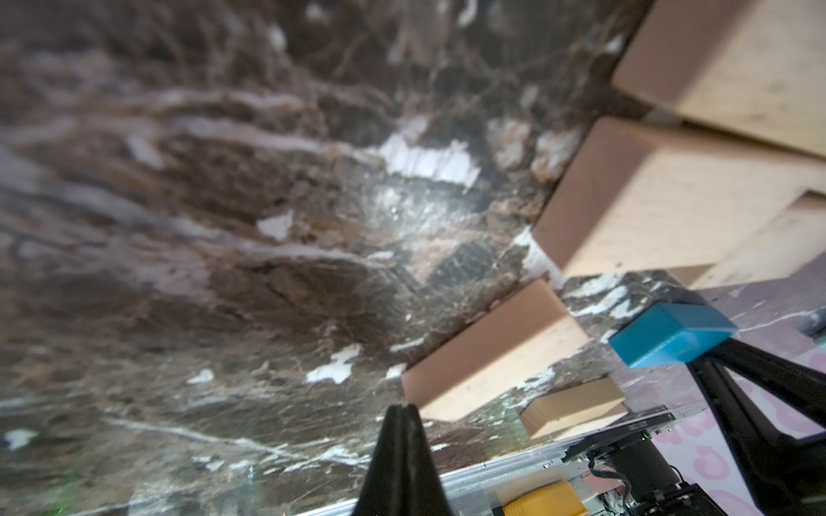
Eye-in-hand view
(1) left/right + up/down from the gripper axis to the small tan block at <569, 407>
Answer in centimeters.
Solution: Move 10.2 cm to the right and 6.9 cm down.
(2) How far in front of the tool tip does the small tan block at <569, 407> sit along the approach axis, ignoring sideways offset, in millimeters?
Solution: Around 58 mm to go.
